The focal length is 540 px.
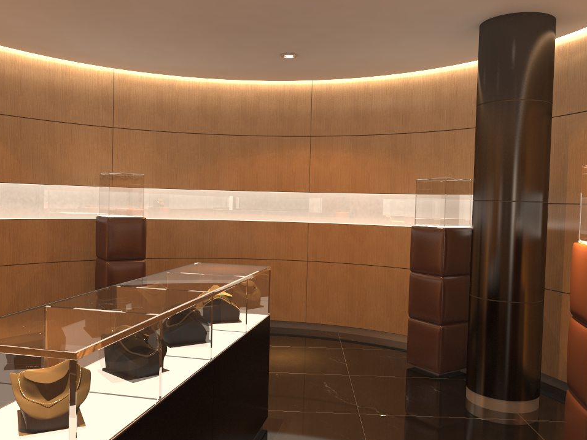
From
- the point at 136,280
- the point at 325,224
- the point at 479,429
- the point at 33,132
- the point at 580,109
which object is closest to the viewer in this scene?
the point at 136,280

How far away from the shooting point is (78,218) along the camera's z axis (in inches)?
261

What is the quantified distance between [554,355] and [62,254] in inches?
216

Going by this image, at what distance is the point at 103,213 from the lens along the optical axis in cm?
620

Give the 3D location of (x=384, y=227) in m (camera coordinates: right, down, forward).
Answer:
(1.14, 0.10, 6.89)

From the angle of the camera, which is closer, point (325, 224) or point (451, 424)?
point (451, 424)

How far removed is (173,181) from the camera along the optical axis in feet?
23.5

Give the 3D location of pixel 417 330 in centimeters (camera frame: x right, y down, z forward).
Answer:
(129, 115, 567)

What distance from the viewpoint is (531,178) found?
4.50 meters

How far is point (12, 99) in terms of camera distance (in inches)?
237

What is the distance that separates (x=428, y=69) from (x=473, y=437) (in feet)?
13.6

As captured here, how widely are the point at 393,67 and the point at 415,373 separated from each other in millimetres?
3434

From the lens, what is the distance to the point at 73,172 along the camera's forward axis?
6551 millimetres

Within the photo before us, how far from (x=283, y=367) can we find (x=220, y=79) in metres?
3.87

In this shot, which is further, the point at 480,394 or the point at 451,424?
the point at 480,394

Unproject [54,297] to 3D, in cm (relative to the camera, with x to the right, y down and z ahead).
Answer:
(-285, 93, 646)

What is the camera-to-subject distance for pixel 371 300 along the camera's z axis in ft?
22.9

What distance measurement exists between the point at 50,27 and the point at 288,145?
127 inches

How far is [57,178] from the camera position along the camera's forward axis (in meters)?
6.43

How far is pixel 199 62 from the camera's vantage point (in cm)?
633

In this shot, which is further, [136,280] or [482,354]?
[482,354]

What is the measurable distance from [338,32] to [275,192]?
2712 millimetres

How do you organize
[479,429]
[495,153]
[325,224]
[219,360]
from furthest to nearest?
[325,224] → [495,153] → [479,429] → [219,360]
